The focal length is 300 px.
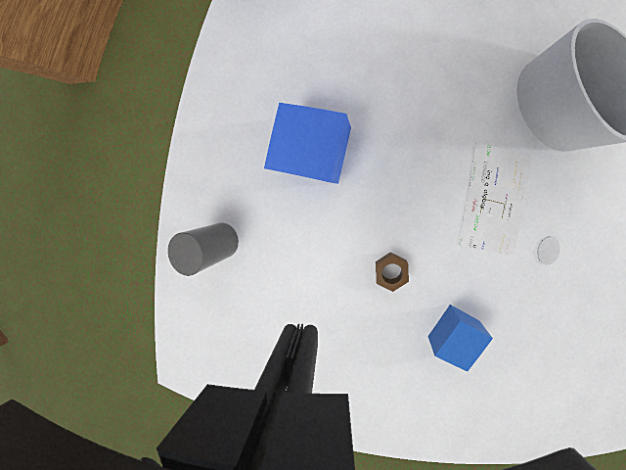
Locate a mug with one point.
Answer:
[604, 82]

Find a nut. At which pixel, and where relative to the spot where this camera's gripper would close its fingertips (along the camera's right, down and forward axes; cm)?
(394, 281), offset (7.1, -1.2, 9.4)

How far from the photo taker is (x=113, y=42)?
0.929 meters

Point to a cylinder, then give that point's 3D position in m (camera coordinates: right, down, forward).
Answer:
(201, 248), at (-0.078, 0.009, 0.204)

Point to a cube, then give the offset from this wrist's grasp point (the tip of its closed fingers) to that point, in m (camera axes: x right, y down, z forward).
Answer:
(308, 142), offset (0.003, -0.110, 0.053)

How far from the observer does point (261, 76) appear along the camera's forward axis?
23.8 cm

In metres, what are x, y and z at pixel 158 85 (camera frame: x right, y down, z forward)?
(-0.562, -0.535, 0.913)

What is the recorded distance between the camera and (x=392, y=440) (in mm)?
268

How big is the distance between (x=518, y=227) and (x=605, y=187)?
0.114 m

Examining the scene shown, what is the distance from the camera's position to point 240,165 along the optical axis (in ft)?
0.832

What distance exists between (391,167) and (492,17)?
0.584 feet

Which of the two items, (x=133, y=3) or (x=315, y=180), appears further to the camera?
(x=133, y=3)

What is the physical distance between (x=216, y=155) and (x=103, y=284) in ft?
3.972

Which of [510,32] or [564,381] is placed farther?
[564,381]

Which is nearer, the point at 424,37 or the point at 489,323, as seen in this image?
the point at 424,37

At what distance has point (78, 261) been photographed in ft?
3.654

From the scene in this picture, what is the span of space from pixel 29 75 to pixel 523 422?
240.6 cm

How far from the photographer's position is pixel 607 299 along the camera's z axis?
0.663ft

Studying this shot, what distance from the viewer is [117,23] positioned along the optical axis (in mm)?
914

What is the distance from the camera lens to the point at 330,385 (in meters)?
0.269

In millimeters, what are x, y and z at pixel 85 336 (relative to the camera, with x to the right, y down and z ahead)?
(-1161, 508, 1187)

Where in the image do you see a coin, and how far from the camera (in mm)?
(548, 251), 211 mm
